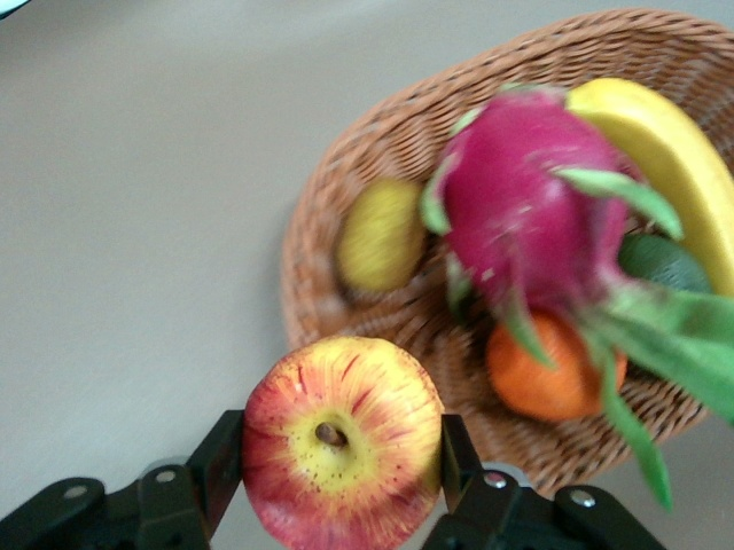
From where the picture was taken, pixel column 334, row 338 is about 15.0 centimetres away.
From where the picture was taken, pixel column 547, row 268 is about 21.5 centimetres away.
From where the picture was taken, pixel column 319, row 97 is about 31.5 centimetres away.
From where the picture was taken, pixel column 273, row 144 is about 31.0 centimetres away.
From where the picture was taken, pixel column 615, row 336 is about 21.1 centimetres away.
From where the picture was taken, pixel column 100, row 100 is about 30.3 centimetres away.
